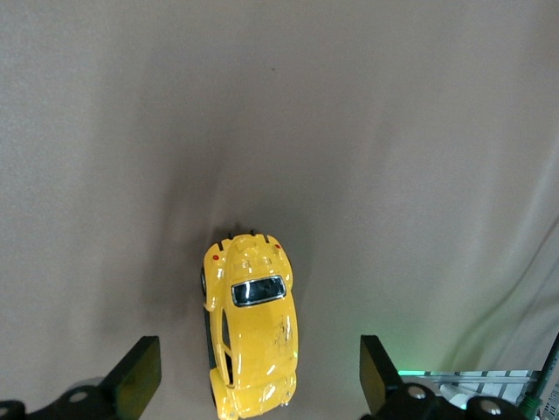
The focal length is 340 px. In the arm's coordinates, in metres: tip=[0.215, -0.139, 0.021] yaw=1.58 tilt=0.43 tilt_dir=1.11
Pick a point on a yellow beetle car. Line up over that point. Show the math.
Yellow beetle car: pixel (252, 337)
Spot straight below the gripper: (260, 342)
Error right in the image: about -0.005 m
Error up in the image: about 0.006 m
Image right, in the arm's axes = (cos(yaw), sin(yaw)) = (cos(1.58), sin(1.58)) = (-0.009, 1.000)
Image up, in the arm's axes = (-sin(yaw), cos(yaw)) = (-1.000, -0.009)
Move = error right * image right + error up * image up = -0.005 * (-0.009, 1.000) + 0.006 * (-1.000, -0.009) = (-0.006, -0.005) m
New position = tip + move = (0.215, -0.139) + (-0.006, -0.005) = (0.209, -0.144) m
Length of the move = sqrt((-0.006)^2 + (-0.005)^2) = 0.008 m
Already lined up (within 0.02 m)? 0.008 < 0.02, so yes
